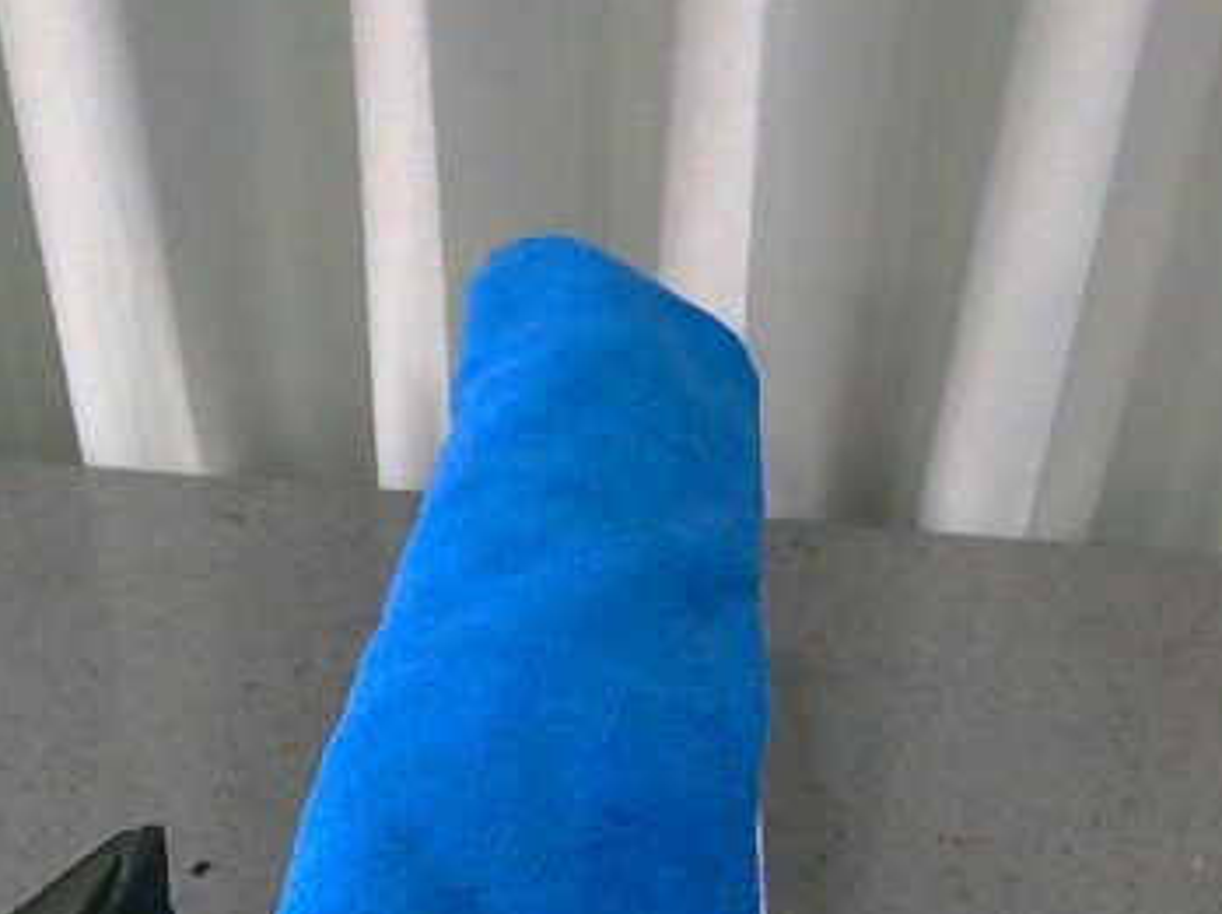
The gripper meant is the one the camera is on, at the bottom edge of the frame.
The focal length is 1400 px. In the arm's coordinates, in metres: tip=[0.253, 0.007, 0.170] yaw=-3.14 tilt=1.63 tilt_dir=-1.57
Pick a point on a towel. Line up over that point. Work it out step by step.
Towel: pixel (519, 891)
Spot straight below the gripper: below the picture
Gap right in the picture ≈ -0.021 m
Gap up in the picture ≈ 0.139 m
Picture right, in the arm's axes = (cos(yaw), sin(yaw)) = (cos(-3.14), sin(-3.14)) = (-1.000, -0.002)
Picture up, in the arm's axes = (-sin(yaw), cos(yaw)) = (0.002, -1.000)
Move = gap right · picture right + gap up · picture up = -0.021 · (-1.000, -0.002) + 0.139 · (0.002, -1.000) = (0.021, -0.139) m
Goal = tip + move = (0.253, 0.007) + (0.021, -0.139) = (0.274, -0.132) m
Length of the move = √(0.021² + (-0.139)²) = 0.141 m
Lined up before moving (within 0.02 m)? 0.141 ≥ 0.02, so no
